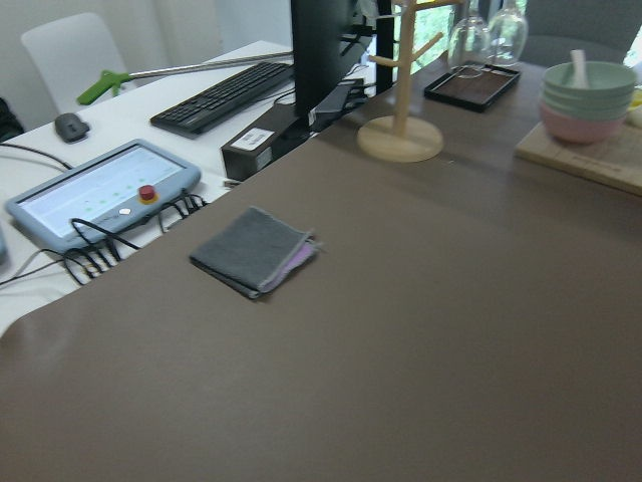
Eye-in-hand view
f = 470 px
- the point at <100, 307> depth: 53.6 cm
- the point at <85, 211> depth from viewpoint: 79.9 cm
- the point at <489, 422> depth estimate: 42.7 cm
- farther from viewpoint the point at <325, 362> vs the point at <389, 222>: the point at <389, 222>
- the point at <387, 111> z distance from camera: 94.9 cm
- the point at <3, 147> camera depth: 105.0 cm
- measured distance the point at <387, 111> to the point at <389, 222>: 37.3 cm
